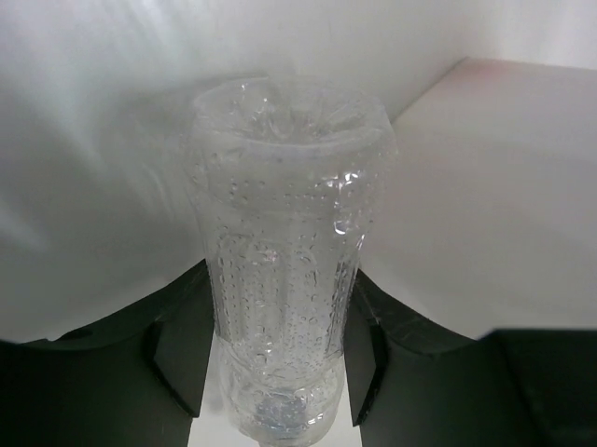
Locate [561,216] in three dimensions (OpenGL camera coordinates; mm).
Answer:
(99, 4, -133)

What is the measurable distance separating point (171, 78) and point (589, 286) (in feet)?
0.501

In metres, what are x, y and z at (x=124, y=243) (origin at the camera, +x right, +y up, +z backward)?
(-0.058, -0.006, -0.127)

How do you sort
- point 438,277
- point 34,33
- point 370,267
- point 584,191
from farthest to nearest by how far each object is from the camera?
point 370,267
point 438,277
point 584,191
point 34,33

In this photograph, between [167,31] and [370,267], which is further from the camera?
[370,267]

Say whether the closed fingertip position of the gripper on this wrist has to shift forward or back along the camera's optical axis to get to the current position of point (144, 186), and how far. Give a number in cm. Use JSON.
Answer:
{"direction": "back", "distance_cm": 2.9}

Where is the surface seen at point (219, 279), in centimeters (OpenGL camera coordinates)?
(-2.3, -1.7, -11.6)

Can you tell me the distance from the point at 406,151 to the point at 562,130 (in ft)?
0.209

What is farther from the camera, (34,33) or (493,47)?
(493,47)

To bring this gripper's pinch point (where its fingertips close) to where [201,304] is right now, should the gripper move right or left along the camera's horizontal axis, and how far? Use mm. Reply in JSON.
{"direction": "left", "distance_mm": 24}

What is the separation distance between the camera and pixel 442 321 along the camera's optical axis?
17.0cm

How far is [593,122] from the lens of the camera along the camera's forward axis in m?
0.142

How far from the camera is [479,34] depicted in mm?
197

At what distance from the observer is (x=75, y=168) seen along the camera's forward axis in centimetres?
10.5

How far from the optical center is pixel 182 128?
119mm

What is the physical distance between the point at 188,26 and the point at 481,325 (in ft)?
0.509

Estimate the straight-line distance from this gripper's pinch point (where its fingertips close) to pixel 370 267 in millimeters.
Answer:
66

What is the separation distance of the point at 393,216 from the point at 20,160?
0.152 metres

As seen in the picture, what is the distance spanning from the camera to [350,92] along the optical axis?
0.497 feet

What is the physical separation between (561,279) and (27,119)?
0.174 meters

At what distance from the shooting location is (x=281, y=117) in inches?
4.70

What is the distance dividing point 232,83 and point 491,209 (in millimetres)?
114

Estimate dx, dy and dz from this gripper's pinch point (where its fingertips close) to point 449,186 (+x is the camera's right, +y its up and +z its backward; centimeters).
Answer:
(7.7, 3.5, -1.6)

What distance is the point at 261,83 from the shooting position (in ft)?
0.401

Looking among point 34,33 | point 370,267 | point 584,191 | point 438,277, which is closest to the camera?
point 34,33

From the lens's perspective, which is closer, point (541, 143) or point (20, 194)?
point (20, 194)

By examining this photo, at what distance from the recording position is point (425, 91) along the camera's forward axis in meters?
0.193
